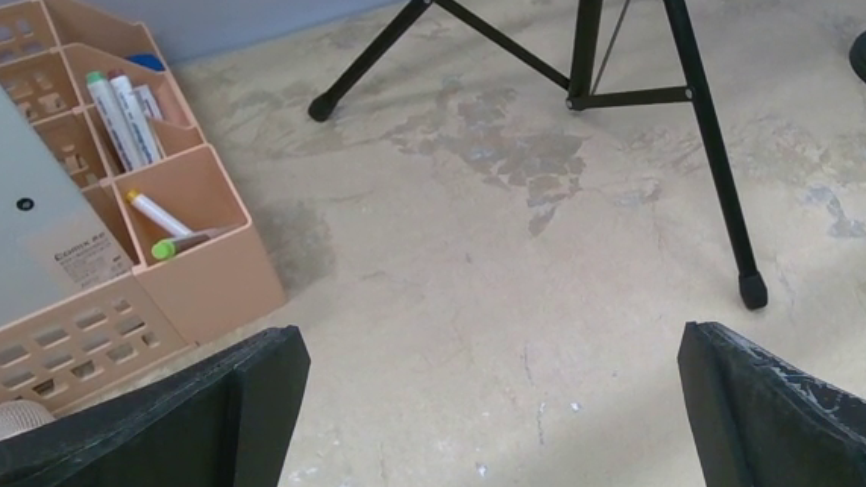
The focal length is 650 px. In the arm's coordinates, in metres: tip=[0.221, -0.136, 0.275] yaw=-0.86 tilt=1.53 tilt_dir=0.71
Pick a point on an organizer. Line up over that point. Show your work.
Organizer: at (70, 351)
Where the gripper would land: below the picture
Error right in the picture ≈ -0.250 m
Error up in the picture ≈ 0.110 m
Picture right, in the arm's axes = (cos(yaw), sin(yaw)) = (cos(-0.86), sin(-0.86)) = (0.652, -0.758)
Picture up, in the arm's axes = (-sin(yaw), cos(yaw)) = (0.758, 0.652)
Move = error right · picture right + error up · picture up = -0.250 · (0.652, -0.758) + 0.110 · (0.758, 0.652) = (-0.080, 0.261) m
New position = tip + move = (0.221, -0.136) + (-0.080, 0.261) = (0.141, 0.125) m
Distance to move = √((-0.080)² + 0.261²) = 0.273 m
Lined up already (within 0.02 m)? 0.273 ≥ 0.02, so no
